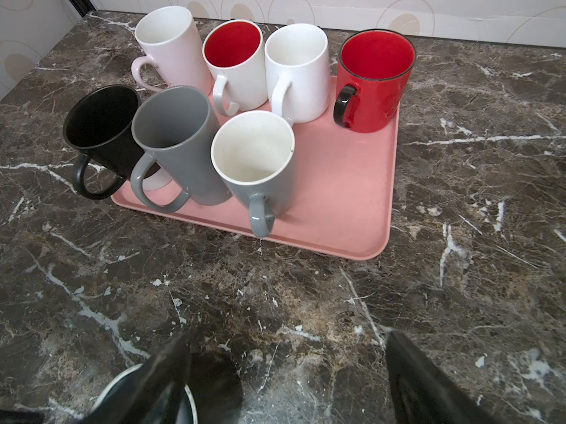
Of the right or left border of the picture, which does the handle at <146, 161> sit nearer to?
left
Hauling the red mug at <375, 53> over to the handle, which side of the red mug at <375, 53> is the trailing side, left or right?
right
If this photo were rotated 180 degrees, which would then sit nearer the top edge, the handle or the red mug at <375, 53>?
the handle
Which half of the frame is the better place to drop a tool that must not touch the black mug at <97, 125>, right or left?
right
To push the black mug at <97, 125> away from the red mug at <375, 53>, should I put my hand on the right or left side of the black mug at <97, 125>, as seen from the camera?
right
